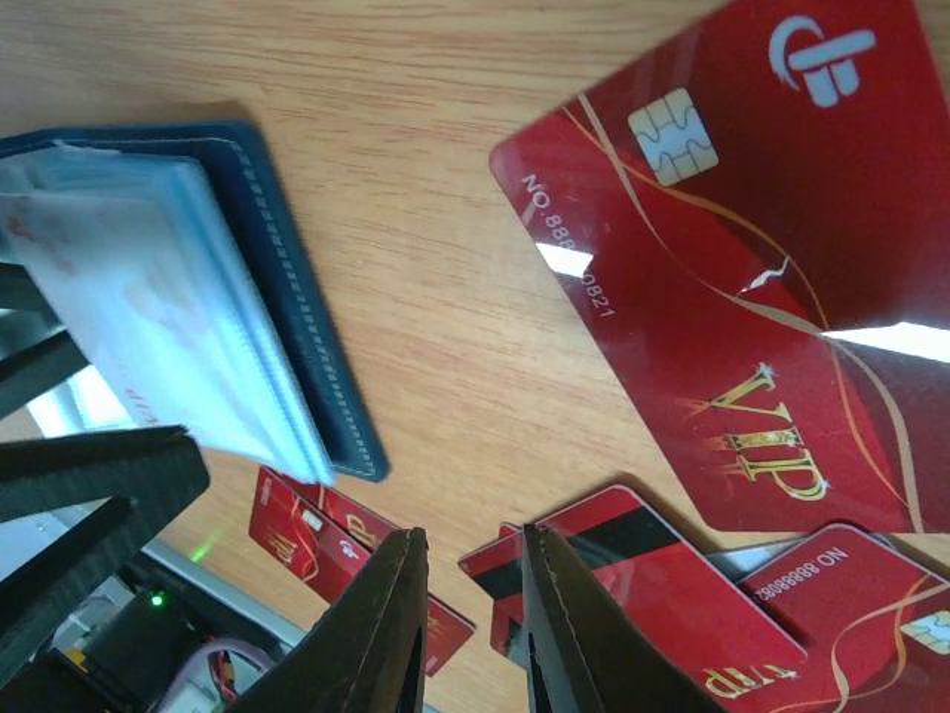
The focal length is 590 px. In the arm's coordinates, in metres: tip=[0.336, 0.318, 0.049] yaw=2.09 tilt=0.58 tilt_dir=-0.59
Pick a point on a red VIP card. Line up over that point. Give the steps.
Red VIP card: pixel (714, 201)
Where the gripper would land: (565, 419)
Offset right in the image ~ 0.017 m
Offset up in the image ~ 0.051 m
Image right, in the arm's axes = (cos(yaw), sin(yaw)) = (cos(2.09), sin(2.09)) = (-0.496, 0.868)
Image up, in the arm's axes = (-sin(yaw), cos(yaw)) = (-0.868, -0.496)
Move = offset right * image right + offset up * image up = 0.017 * (-0.496, 0.868) + 0.051 * (-0.868, -0.496) = (-0.053, -0.011) m
New position = tip + move = (0.336, 0.318) + (-0.053, -0.011) = (0.283, 0.307) m
Distance to move = sqrt((-0.053)**2 + (-0.011)**2) = 0.054 m
Lined up before the move (within 0.02 m)? 0.054 >= 0.02, so no
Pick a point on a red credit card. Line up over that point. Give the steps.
Red credit card: pixel (704, 624)
Where the gripper would land: (565, 419)
Offset right in the image ~ 0.039 m
Offset up in the image ~ -0.048 m
Image right, in the arm's axes = (cos(yaw), sin(yaw)) = (cos(2.09), sin(2.09)) = (-0.496, 0.868)
Image up, in the arm's axes = (-sin(yaw), cos(yaw)) = (-0.868, -0.496)
Move = offset right * image right + offset up * image up = 0.039 * (-0.496, 0.868) + (-0.048) * (-0.868, -0.496) = (0.022, 0.058) m
New position = tip + move = (0.336, 0.318) + (0.022, 0.058) = (0.358, 0.376) m
Distance to move = sqrt(0.022**2 + 0.058**2) = 0.062 m
Lined up before the move (within 0.02 m)? 0.062 >= 0.02, so no
